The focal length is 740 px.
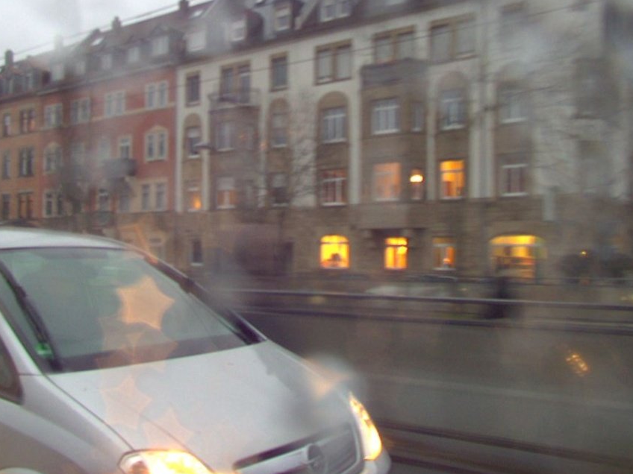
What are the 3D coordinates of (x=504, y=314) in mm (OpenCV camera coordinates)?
(3679, 1515, 15771)

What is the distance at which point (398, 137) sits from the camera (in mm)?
39886

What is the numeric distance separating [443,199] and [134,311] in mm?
36430

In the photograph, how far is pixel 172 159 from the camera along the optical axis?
49.7 meters

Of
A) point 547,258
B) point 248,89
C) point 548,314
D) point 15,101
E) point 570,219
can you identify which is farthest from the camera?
point 15,101

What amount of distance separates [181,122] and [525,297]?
37053mm

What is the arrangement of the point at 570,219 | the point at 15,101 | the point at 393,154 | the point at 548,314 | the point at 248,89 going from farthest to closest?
1. the point at 15,101
2. the point at 248,89
3. the point at 393,154
4. the point at 570,219
5. the point at 548,314

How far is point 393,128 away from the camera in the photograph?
40339mm

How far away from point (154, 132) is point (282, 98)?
10.7m

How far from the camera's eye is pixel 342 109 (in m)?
43.1

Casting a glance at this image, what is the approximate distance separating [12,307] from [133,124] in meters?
49.5

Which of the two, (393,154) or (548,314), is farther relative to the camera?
(393,154)

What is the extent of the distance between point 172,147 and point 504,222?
894 inches

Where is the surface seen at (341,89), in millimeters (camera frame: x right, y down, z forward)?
(1291, -8146, 42855)

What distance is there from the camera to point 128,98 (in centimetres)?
5219

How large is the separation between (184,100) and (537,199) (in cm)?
2365

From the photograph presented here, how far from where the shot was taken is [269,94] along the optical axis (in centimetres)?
4551

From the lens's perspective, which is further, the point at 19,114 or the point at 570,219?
the point at 19,114

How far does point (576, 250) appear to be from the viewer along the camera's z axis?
36.4 m

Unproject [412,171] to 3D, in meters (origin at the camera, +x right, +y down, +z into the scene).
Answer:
(4.77, -3.31, 39.63)

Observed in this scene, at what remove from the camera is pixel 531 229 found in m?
37.3

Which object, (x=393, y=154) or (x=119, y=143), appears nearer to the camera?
(x=393, y=154)

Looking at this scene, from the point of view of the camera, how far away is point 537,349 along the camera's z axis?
13.9 meters
